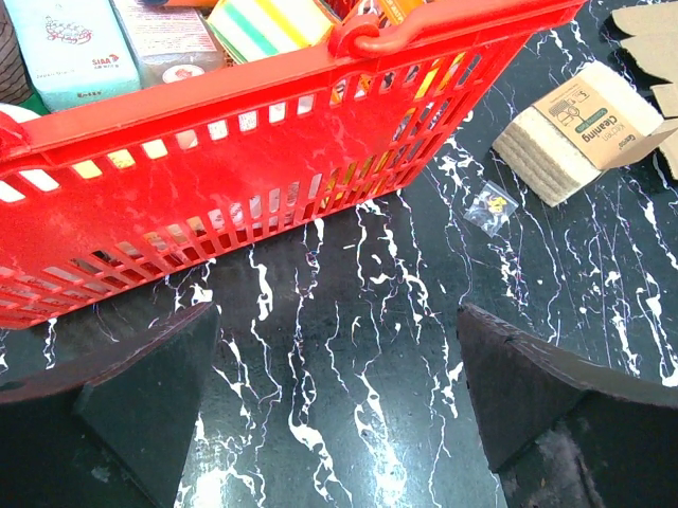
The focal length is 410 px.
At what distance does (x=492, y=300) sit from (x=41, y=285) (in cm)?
37.2

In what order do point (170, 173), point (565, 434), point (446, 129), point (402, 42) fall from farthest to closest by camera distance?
point (446, 129)
point (170, 173)
point (402, 42)
point (565, 434)

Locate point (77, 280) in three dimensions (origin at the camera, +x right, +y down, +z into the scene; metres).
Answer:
(-0.189, 0.017, 0.295)

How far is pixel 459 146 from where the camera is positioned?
0.46 meters

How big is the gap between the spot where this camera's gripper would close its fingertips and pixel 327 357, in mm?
224

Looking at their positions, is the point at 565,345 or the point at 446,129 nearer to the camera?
the point at 446,129

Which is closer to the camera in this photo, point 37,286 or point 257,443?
point 37,286

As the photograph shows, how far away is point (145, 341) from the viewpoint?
103 mm

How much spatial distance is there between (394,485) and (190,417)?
264 mm

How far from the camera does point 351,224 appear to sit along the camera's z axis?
410 millimetres

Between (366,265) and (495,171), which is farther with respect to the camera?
(495,171)

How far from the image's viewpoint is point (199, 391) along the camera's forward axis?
131 millimetres

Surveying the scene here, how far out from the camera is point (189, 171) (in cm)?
22.5

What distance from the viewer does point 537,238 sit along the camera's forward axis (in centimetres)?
42.9

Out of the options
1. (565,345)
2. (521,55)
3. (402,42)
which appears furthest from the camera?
(521,55)

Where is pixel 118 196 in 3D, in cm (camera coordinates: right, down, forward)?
(-11.8, -3.3, 21.7)

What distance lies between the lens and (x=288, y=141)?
23.9 cm

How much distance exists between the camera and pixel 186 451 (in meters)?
0.12

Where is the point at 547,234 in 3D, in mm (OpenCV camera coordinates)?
(217, -25, 432)

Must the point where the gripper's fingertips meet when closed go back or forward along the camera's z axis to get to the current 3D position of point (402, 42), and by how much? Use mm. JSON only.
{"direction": "forward", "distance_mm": 26}

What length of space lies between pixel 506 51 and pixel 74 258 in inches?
11.73

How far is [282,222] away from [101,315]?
17.6 cm

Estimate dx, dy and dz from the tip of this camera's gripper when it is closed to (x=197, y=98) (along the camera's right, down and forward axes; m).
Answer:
(-0.055, -0.083, 0.014)

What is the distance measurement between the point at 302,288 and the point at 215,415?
0.425 ft

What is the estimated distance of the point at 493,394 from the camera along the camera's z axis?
11.2 cm

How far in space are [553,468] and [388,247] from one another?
0.33 meters

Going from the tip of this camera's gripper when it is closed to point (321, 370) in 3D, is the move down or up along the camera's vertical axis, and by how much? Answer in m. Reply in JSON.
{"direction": "down", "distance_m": 0.079}
